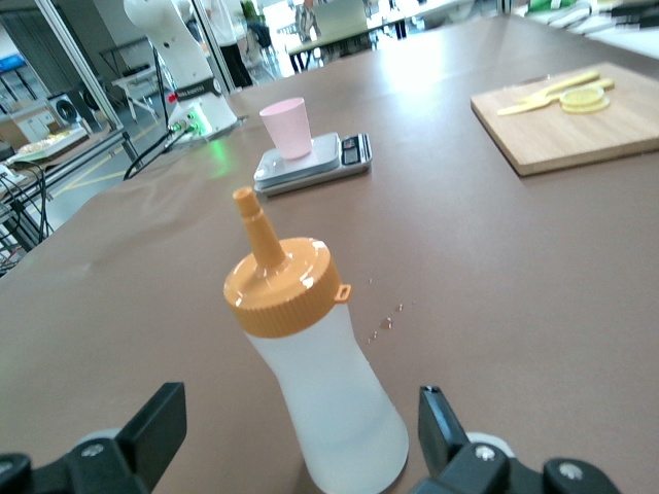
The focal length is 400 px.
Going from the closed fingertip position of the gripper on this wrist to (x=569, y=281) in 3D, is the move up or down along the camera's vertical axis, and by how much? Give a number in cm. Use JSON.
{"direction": "up", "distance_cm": 3.2}

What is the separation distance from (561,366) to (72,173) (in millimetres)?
1857

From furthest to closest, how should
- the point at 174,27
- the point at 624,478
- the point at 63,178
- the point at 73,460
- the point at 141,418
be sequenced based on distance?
the point at 63,178 → the point at 174,27 → the point at 624,478 → the point at 141,418 → the point at 73,460

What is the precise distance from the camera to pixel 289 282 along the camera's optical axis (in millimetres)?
168

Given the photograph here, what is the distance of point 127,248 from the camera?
0.661 m

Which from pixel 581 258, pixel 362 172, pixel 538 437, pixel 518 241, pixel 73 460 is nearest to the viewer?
pixel 73 460

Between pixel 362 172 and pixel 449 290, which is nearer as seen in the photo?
pixel 449 290

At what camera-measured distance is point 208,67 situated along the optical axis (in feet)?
3.672

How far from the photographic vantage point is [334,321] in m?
0.179

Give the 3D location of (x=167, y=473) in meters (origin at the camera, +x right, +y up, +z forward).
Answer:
(-0.122, -0.167, 0.293)

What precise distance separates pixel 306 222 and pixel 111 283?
29.5 centimetres

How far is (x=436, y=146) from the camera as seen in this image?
65.1cm

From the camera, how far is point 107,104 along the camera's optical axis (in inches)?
73.75

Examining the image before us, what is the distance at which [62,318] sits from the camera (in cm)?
52.9

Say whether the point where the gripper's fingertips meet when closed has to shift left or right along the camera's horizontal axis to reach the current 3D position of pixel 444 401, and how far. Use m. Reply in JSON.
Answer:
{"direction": "right", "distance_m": 0.048}

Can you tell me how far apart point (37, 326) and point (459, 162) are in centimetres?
62.8

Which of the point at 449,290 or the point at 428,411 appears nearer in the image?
the point at 428,411

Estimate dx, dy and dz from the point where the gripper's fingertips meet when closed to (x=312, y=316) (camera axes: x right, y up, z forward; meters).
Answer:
(0.002, 0.031, 0.007)

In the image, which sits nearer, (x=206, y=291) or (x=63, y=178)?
(x=206, y=291)

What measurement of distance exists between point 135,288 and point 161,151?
2.415ft

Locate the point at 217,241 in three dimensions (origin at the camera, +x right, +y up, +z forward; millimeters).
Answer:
(-169, 11, 590)

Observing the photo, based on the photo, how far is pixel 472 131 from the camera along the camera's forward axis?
0.660m

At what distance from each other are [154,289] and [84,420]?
19.1 cm

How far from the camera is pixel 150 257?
606 millimetres

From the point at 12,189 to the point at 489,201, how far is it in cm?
158.9

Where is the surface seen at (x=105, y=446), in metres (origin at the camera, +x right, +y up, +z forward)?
(-0.063, -0.054, 0.109)

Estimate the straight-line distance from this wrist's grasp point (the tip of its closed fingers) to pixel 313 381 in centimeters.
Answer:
2.7
